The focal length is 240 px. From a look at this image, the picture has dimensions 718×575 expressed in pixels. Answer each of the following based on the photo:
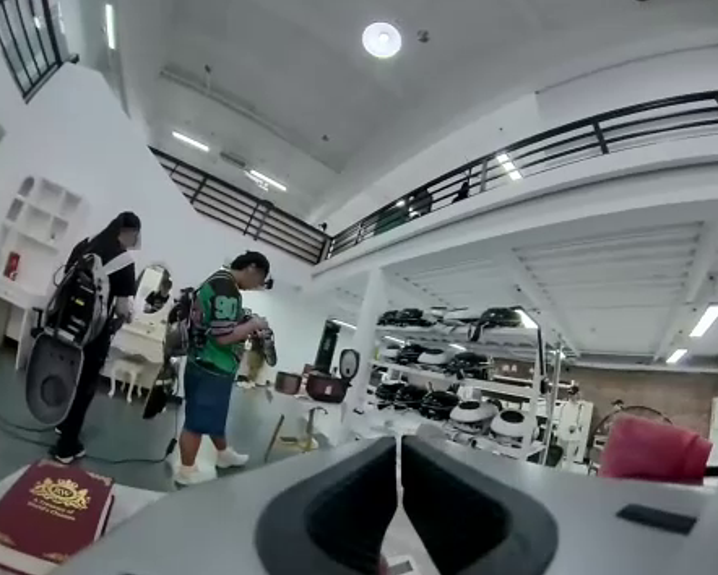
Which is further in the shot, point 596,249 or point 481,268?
point 481,268

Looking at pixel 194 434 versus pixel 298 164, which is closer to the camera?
pixel 194 434

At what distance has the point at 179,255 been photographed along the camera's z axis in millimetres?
2779

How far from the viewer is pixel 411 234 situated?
2.759m

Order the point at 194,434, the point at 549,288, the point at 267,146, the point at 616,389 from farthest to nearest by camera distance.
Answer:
the point at 267,146, the point at 616,389, the point at 549,288, the point at 194,434

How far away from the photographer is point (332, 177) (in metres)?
6.826

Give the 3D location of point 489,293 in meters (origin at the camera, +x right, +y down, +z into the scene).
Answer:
(2.043, 0.056, 3.492)

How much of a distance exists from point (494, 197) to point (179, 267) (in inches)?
138.97

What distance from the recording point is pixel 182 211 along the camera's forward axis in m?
2.855

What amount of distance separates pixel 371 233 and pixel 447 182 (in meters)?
1.873

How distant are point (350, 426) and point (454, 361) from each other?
4.840 ft

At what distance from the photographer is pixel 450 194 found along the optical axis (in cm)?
294.6

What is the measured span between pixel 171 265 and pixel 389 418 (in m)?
3.168

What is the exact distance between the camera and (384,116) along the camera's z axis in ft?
15.165

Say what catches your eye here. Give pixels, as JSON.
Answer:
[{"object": "red cloth", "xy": [655, 450]}]

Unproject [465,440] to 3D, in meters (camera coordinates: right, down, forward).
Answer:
(0.755, 1.113, 1.446)

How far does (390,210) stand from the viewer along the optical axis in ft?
13.285

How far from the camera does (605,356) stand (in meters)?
4.021
